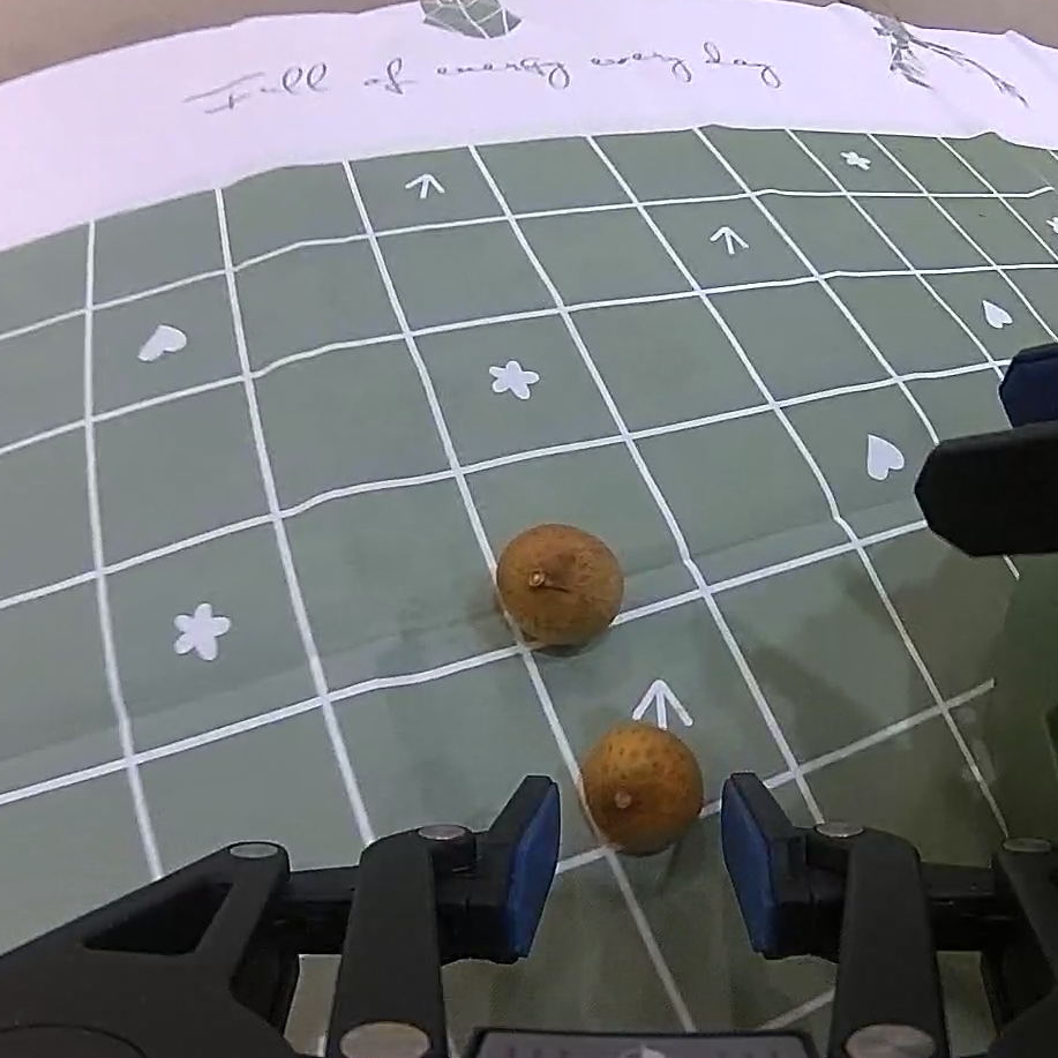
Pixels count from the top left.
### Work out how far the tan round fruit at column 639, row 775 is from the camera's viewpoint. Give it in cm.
17cm

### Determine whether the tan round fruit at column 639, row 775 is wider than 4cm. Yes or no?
no

